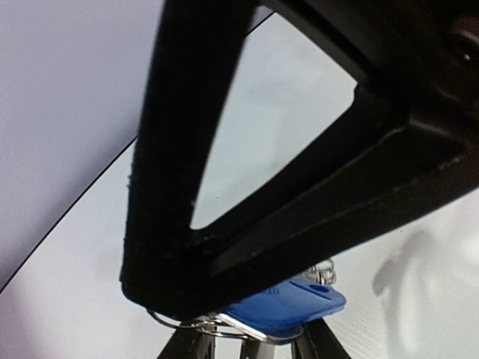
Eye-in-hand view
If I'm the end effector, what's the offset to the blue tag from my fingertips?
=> 1.2cm to the right, then 1.6cm up, then 0.9cm back
